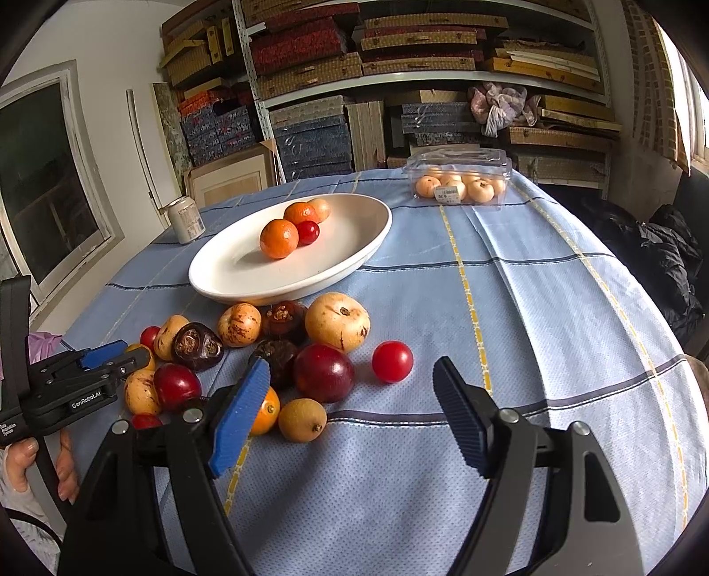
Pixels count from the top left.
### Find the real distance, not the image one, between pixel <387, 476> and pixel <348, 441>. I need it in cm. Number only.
3.3

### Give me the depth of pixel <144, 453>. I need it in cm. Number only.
5.4

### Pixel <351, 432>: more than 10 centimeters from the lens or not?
yes

